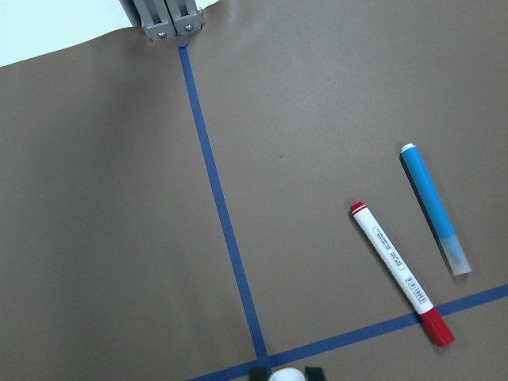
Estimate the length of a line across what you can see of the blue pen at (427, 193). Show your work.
Actual size ≈ 13.2 cm
Opposite edges: (406, 144), (463, 273)
Apparent size = √((463 - 406)² + (273 - 144)²) = 141 px
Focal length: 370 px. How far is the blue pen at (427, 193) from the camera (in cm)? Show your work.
Distance = focal length · actual size / apparent size = 370 · 13.2 / 141 = 34.6 cm
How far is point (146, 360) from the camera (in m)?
0.333
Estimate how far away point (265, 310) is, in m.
0.339
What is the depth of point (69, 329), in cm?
34.6
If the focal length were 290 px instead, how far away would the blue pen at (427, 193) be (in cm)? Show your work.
Distance = focal length · actual size / apparent size = 290 · 13.2 / 141 = 27.1 cm
